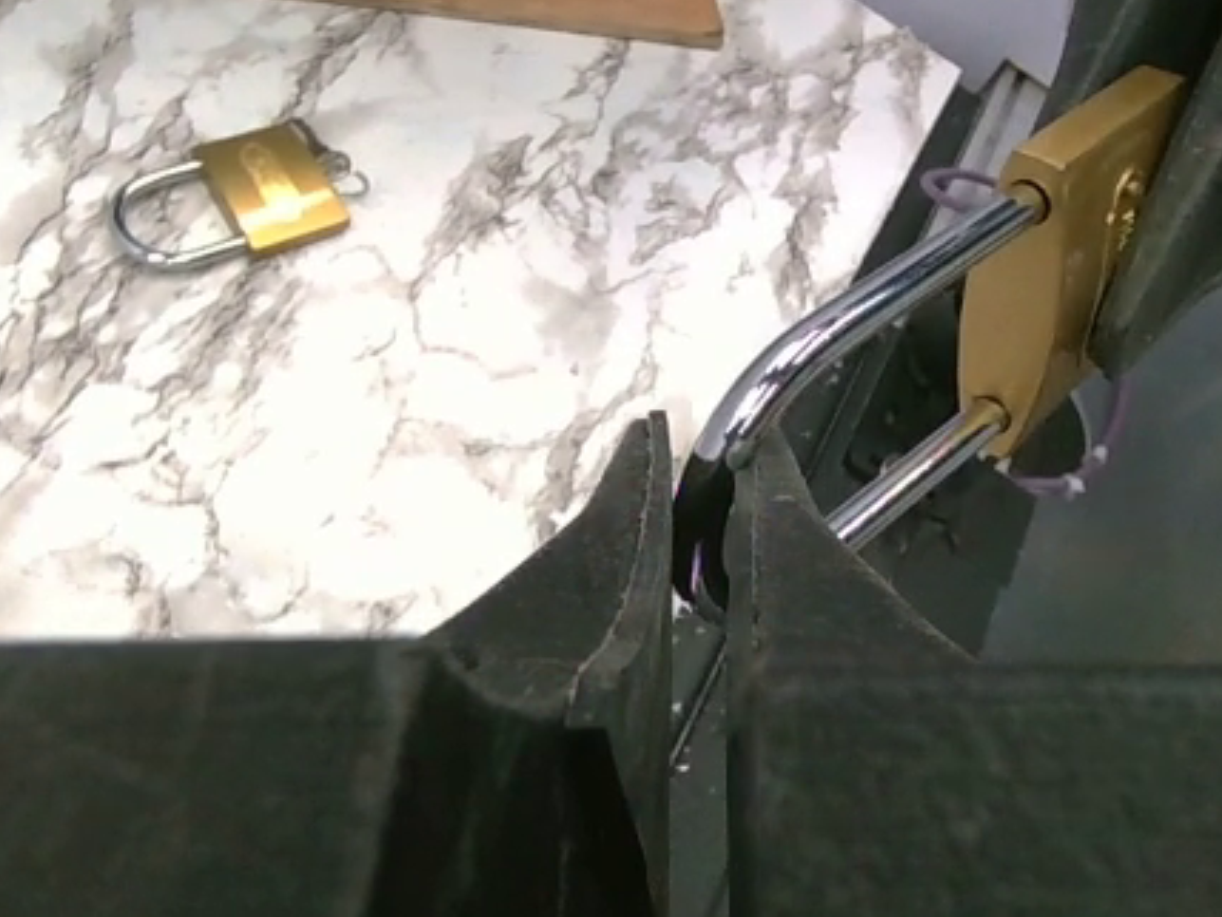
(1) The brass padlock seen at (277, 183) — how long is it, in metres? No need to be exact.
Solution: 0.12
